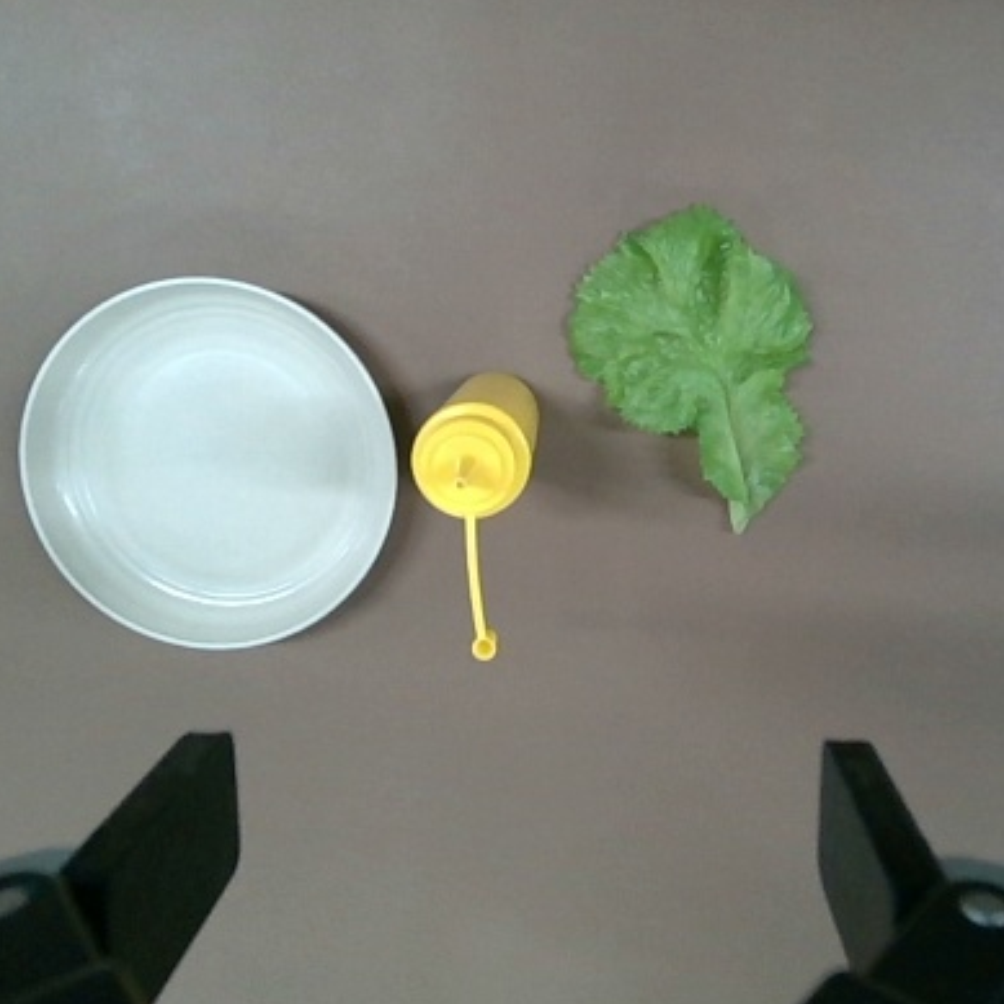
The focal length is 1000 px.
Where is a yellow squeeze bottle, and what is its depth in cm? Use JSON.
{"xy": [473, 447], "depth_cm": 38.9}
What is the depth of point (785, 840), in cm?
57.2
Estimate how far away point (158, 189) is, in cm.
52.7
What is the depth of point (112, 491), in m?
0.54
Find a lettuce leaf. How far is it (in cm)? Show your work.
Pixel: (690, 329)
Edge pixels: (613, 253), (801, 441)
Apparent size = √((801 − 613)² + (441 − 253)²) = 266 px
Actual size ≈ 14.1 cm
Depth = focal length × actual size / apparent size = 1000 × 14.1 / 266 = 53.0 cm
